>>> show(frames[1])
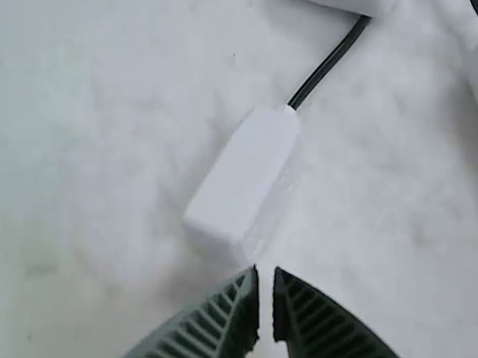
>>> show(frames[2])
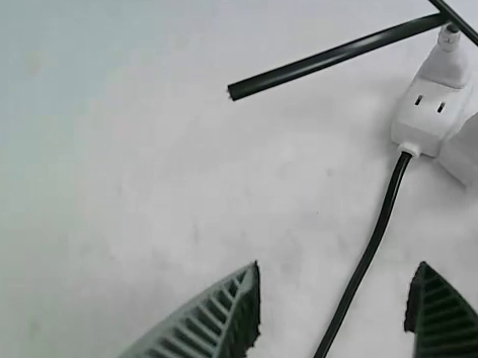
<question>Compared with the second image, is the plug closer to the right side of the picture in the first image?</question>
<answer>no</answer>
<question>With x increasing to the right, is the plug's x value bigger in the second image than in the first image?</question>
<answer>yes</answer>
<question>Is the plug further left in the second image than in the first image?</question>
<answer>no</answer>
